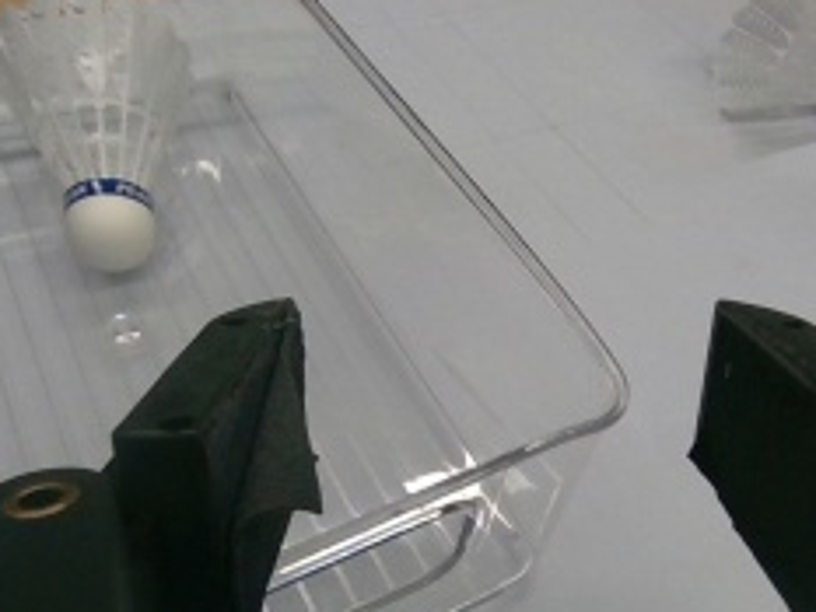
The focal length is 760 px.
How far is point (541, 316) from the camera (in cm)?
26.8
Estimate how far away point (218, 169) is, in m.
0.29
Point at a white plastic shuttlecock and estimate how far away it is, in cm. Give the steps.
Pixel: (92, 71)
Opposite edges: (39, 151), (189, 82)
Span in pixels = sqrt((189 - 39)^2 + (151 - 82)^2) = 165 px
Real span: about 5.4 cm
Distance from the camera = focal length * real span / span in pixels = 760 * 5.4 / 165 = 24.9 cm
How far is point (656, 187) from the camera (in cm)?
32.4
